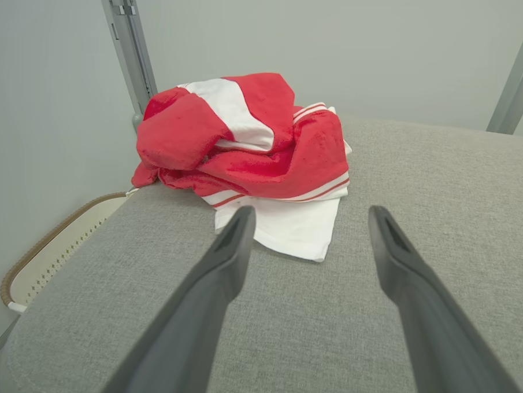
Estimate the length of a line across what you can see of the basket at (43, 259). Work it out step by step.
Real size ≈ 26.9 cm
Opposite edges: (4, 303), (104, 195)
Size in the image = √((104 − 4)² + (303 − 195)²) = 147 px
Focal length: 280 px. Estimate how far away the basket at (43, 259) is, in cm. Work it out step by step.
Depth = focal length × real size ÷ size in the image = 280 × 26.9 ÷ 147 = 51.2 cm
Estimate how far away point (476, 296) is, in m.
0.22
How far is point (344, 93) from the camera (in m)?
0.77
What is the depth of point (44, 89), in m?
0.49
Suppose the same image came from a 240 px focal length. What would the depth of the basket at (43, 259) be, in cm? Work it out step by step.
Depth = focal length × real size ÷ size in the image = 240 × 26.9 ÷ 147 = 43.9 cm
